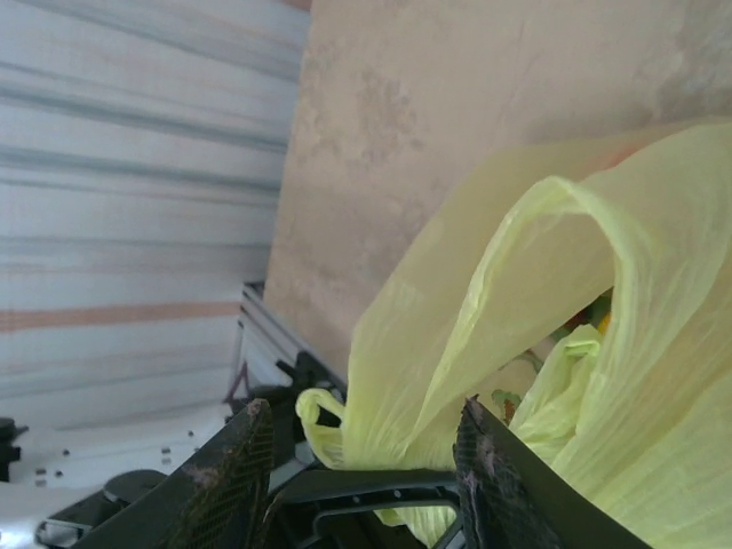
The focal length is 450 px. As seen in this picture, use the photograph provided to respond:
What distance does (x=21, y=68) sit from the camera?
533 mm

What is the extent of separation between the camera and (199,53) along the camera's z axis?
638 millimetres

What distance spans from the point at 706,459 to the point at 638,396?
23 mm

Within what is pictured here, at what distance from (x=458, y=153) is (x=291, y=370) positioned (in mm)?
376

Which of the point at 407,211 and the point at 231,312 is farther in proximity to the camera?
the point at 231,312

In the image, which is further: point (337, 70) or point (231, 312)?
point (231, 312)

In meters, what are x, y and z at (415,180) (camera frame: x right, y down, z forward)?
(0.055, -0.097, 0.477)

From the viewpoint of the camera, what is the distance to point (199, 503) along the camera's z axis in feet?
0.201

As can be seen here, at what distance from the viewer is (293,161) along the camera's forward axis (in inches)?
26.49

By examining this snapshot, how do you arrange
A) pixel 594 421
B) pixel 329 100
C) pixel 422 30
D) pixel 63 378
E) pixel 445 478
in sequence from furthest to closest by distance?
1. pixel 63 378
2. pixel 329 100
3. pixel 422 30
4. pixel 445 478
5. pixel 594 421

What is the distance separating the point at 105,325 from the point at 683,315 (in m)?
0.755

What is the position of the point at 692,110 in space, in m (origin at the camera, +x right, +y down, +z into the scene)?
(0.210, -0.103, 0.285)

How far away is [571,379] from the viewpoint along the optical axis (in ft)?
0.487

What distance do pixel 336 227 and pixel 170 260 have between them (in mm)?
308

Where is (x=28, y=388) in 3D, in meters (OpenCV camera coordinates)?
(-0.498, 0.173, 0.664)

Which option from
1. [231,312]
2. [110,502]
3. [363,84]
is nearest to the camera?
[110,502]

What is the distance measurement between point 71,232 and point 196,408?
398mm

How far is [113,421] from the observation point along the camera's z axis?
76.4cm

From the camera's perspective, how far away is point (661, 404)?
13.5 centimetres

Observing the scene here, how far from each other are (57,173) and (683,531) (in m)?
0.709

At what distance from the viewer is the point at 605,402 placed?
0.433ft

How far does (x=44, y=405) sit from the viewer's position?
687 millimetres
